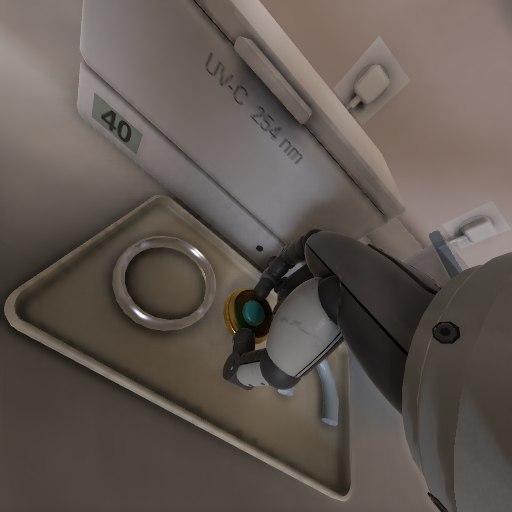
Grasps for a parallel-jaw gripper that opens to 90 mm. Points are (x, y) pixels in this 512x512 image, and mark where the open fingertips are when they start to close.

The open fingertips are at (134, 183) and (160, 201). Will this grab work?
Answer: No

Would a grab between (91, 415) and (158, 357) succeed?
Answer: Yes

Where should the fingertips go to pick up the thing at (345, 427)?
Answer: [[197, 459], [220, 399]]

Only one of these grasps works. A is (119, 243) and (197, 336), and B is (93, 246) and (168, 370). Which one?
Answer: A

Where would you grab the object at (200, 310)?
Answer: [[134, 232], [199, 341]]

